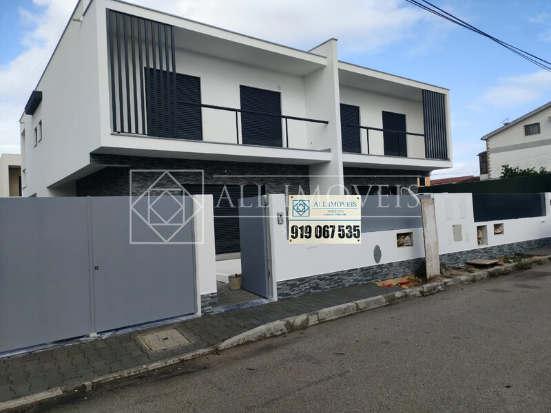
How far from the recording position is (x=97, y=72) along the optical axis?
8516mm

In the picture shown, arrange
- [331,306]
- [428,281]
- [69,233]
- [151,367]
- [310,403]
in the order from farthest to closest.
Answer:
1. [428,281]
2. [331,306]
3. [69,233]
4. [151,367]
5. [310,403]

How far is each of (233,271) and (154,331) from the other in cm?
492

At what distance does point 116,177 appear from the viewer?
10.1m

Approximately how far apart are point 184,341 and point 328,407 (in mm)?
2642

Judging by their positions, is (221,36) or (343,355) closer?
(343,355)

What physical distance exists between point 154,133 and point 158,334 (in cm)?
519

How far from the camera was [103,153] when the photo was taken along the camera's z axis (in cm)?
909

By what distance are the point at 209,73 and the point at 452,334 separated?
9396 millimetres

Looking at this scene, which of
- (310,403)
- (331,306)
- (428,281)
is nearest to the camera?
(310,403)

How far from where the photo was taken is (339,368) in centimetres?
438

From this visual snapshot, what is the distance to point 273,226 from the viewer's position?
294 inches

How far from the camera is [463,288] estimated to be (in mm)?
8852

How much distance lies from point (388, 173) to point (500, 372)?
1232 centimetres

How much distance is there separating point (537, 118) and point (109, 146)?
111 feet

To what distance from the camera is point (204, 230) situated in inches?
260

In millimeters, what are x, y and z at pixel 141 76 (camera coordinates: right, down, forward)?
(-3135, -3055, 8938)

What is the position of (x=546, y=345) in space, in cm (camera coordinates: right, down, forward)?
(341, 175, 481)

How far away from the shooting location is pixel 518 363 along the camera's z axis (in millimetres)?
4270

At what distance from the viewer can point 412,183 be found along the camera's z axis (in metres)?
16.8

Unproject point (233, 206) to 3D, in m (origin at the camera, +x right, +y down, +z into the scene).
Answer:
(-1.28, 0.01, 11.75)

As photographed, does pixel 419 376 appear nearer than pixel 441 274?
Yes

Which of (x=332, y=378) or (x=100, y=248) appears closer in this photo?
(x=332, y=378)
